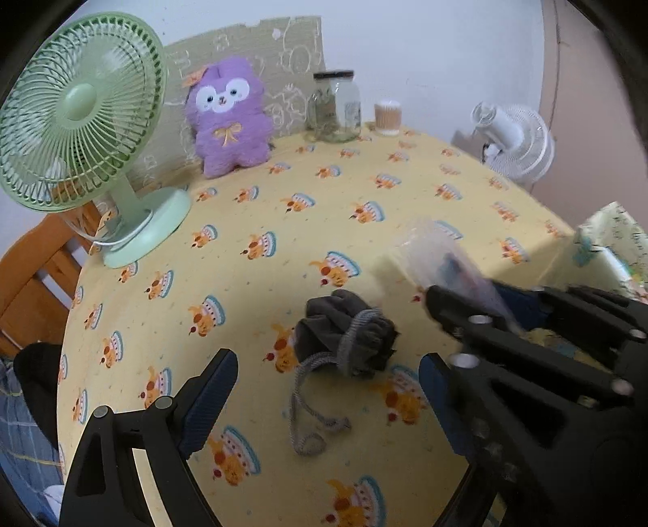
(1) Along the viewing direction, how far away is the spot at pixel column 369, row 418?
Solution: 13.3 centimeters.
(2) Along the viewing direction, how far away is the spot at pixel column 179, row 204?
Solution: 30.0 centimeters.
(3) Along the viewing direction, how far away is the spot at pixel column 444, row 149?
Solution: 37.3 centimeters.
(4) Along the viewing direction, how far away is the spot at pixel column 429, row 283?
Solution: 12.8 centimeters.
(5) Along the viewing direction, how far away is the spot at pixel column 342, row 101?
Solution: 34.7 centimeters.
